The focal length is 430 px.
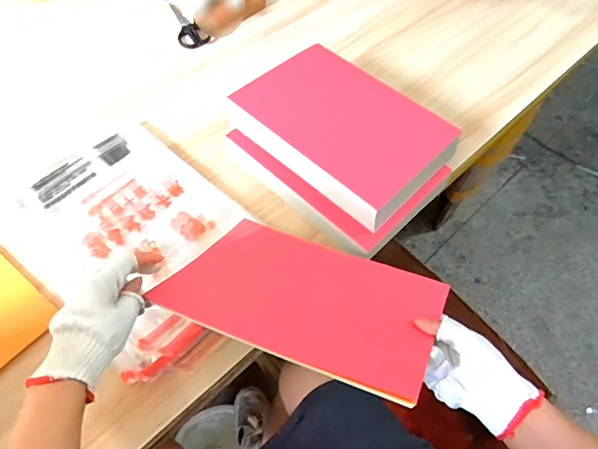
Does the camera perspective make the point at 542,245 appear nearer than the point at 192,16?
No

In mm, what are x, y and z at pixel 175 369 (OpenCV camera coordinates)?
(-149, 175, 526)

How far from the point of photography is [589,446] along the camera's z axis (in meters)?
0.393

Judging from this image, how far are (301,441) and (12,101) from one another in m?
0.767

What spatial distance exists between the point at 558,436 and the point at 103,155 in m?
0.687

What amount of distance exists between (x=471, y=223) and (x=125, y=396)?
4.770 feet

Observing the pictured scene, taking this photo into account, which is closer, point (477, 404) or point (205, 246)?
point (477, 404)

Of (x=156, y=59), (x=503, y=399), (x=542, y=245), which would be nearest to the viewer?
(x=503, y=399)

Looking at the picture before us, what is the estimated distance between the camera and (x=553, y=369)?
1.362 metres

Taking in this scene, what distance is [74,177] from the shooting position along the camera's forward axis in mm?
659

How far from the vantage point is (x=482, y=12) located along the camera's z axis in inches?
39.73

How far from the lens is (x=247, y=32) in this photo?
916 mm

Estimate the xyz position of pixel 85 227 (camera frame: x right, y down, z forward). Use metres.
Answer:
(-0.307, 0.004, 0.624)

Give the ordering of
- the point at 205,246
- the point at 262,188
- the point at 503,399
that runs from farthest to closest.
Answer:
1. the point at 262,188
2. the point at 205,246
3. the point at 503,399

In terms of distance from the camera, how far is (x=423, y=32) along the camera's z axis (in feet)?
3.184

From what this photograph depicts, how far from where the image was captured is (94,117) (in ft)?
2.647

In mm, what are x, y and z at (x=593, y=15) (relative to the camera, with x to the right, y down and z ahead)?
(689, -488, 1015)

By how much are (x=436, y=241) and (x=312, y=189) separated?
1.129 m

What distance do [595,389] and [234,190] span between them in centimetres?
132.0

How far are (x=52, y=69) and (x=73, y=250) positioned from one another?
1.476ft

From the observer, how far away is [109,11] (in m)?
0.942

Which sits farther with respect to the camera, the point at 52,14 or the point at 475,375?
the point at 52,14

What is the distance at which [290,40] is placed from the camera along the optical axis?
3.048 feet
